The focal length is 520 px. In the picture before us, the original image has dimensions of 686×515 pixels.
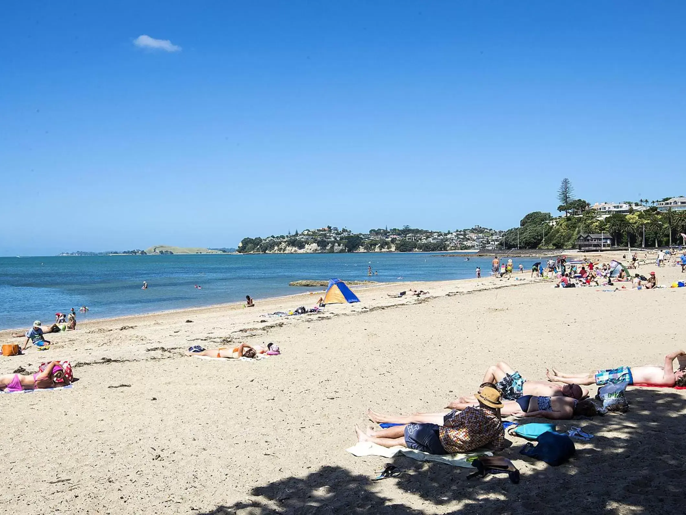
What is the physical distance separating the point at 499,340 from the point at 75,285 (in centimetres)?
4950

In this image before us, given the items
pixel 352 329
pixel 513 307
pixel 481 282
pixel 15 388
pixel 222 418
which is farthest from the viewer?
pixel 481 282

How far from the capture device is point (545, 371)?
9.08 meters

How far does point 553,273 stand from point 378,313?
2443 centimetres

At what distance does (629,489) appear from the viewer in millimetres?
4512

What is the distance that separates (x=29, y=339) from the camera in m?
15.0

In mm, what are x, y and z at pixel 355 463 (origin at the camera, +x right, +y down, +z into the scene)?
(128, 2132, 5389)

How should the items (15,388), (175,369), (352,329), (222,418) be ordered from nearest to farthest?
1. (222,418)
2. (15,388)
3. (175,369)
4. (352,329)

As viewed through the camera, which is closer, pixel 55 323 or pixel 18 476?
pixel 18 476

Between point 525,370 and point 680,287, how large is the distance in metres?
16.1

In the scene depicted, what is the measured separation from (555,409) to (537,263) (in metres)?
32.6

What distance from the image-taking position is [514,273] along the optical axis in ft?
161

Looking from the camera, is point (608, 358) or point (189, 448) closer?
point (189, 448)

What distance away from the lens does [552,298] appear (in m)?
19.9

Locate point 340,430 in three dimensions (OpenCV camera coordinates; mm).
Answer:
(-28, 2137, 6396)

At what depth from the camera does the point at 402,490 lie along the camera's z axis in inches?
186

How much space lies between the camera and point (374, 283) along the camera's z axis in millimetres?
44670

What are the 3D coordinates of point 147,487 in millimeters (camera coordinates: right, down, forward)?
(-1893, 2227, 4961)

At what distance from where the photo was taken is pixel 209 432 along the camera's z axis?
6461 mm

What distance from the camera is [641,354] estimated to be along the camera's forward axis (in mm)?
9979

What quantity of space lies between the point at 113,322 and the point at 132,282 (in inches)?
1416

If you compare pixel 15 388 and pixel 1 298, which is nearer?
pixel 15 388

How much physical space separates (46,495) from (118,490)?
25.7 inches
